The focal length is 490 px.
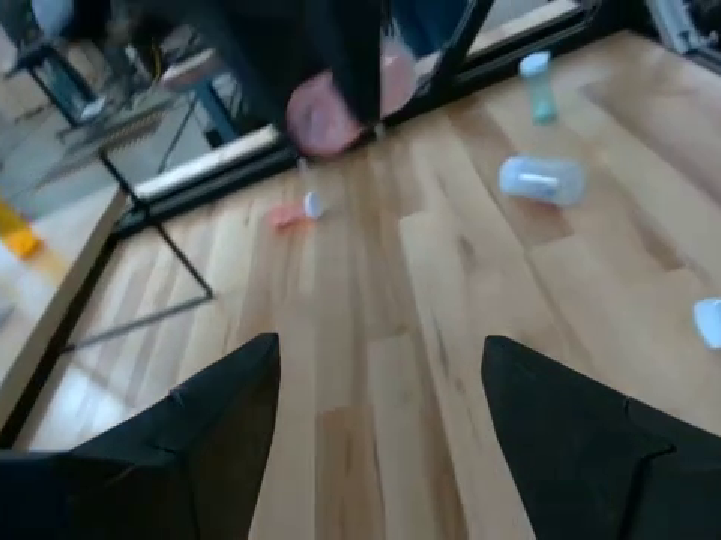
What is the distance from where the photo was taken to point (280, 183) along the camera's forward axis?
0.631m

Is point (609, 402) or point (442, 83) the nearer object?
point (609, 402)

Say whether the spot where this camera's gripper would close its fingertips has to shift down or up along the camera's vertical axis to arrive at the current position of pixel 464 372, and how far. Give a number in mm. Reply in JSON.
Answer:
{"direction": "down", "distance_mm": 47}

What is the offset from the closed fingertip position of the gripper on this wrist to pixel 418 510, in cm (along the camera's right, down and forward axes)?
(2.5, 11.3, 15.8)

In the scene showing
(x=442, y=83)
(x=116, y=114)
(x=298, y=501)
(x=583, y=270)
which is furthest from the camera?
(x=116, y=114)

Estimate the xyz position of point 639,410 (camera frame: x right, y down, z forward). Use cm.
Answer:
(4.1, 2.1, 7.2)

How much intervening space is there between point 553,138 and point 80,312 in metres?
0.574

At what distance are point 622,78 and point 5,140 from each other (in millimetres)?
5675

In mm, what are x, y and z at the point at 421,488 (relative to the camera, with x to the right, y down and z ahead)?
(34, 124, 276)

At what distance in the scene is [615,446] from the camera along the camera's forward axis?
0.212 feet

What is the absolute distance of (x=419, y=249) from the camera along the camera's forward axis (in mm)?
426

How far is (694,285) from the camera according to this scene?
0.302 meters

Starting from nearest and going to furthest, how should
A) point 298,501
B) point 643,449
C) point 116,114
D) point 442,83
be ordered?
1. point 643,449
2. point 298,501
3. point 442,83
4. point 116,114

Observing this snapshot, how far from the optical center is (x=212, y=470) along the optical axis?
6.3 cm

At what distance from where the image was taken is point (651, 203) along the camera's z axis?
0.364 metres

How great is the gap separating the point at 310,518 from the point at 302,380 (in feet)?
0.346

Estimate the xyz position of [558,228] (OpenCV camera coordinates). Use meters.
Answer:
(0.153, -0.032, 0.381)

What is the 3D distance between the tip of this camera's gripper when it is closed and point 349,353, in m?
0.265

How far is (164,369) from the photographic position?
44.5 centimetres

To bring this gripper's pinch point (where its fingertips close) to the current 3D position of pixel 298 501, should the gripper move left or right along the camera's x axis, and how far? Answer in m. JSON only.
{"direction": "left", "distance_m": 0.046}

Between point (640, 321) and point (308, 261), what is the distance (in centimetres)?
28.9

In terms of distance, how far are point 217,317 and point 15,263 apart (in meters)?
0.173

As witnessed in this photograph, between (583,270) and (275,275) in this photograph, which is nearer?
(583,270)

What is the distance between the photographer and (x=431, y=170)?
20.15 inches

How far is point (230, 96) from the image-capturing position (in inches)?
68.21

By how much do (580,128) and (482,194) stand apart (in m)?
0.117

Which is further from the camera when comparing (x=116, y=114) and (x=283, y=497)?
(x=116, y=114)
